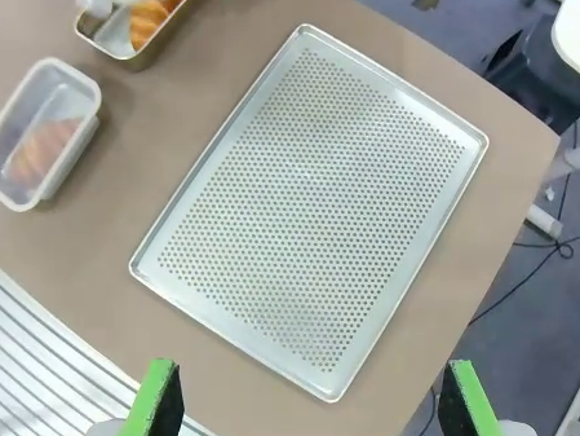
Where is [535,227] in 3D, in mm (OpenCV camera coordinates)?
(843, 26, 1464)

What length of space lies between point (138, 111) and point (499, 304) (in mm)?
1306

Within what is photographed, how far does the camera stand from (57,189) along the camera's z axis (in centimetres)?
56.5

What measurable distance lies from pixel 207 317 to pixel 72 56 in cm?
42.6

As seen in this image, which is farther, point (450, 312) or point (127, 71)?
point (127, 71)

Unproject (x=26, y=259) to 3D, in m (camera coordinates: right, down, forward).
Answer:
(-0.361, 0.053, 0.571)

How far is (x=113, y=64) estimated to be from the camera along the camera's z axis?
2.016 ft

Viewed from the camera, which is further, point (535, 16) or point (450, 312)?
point (535, 16)

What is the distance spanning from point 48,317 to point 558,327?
61.09 inches

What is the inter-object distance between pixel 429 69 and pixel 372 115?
11.5 cm

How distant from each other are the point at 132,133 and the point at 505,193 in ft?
1.675

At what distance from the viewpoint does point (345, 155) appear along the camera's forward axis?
0.597 meters

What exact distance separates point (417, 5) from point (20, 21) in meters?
1.451

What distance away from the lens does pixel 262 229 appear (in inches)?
22.85

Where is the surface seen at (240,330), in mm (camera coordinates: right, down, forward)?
(-61, 137, 560)

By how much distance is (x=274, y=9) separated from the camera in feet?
2.067

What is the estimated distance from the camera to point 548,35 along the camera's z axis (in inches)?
45.43

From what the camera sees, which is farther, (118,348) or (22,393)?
(22,393)

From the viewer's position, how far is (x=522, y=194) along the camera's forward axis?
1.951ft

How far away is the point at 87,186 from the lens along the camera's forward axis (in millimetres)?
587

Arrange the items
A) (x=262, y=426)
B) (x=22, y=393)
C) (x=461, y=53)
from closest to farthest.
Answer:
(x=262, y=426)
(x=22, y=393)
(x=461, y=53)

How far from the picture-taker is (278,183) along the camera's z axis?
1.935 feet

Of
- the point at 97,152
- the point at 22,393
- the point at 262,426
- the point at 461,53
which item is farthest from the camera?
the point at 461,53
